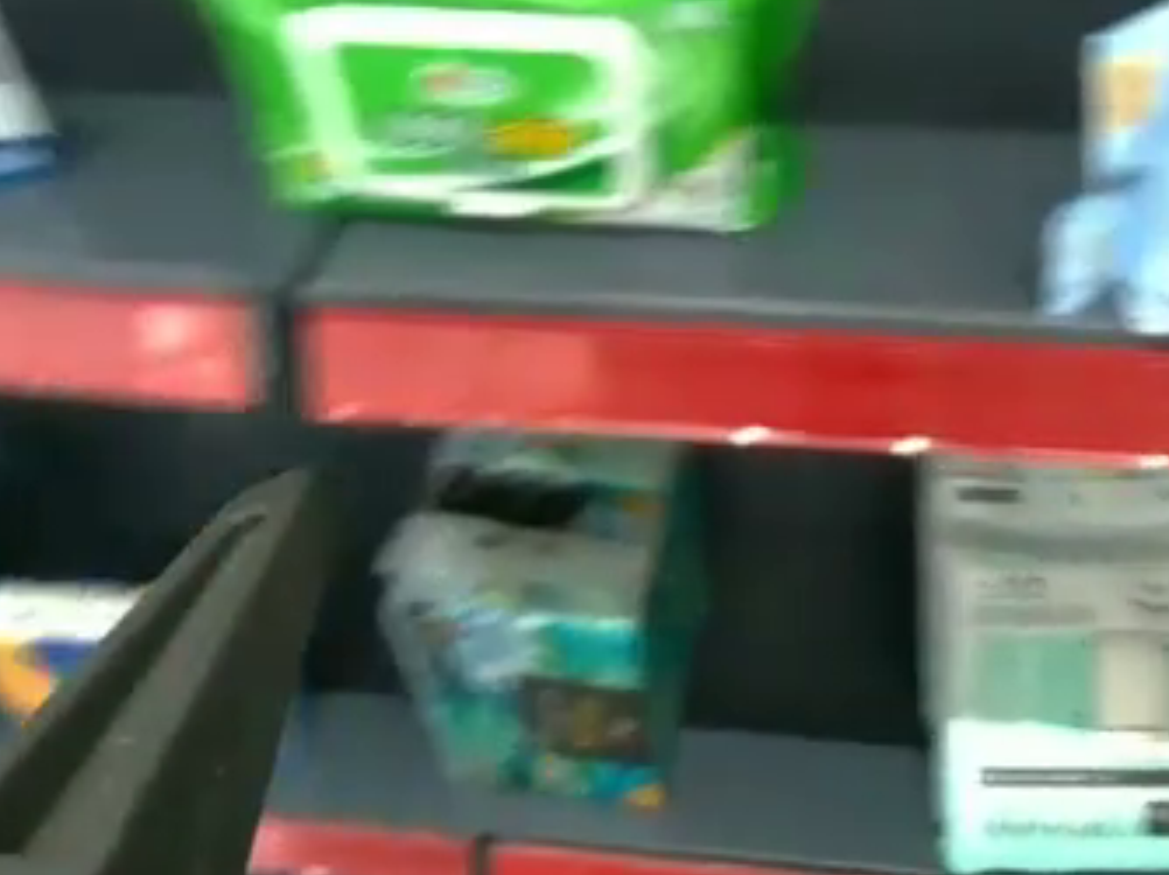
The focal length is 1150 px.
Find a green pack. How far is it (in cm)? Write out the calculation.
Location: (502, 64)
Edges: (232, 70), (782, 70)
Span in the image = 782 - 232 = 550 px
Physical span ≈ 18.7 cm
Distance = focal length · physical span / span in the image = 1150 · 18.7 / 550 = 39.1 cm
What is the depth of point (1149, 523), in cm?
68.4
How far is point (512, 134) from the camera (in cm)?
38.9
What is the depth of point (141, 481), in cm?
86.8
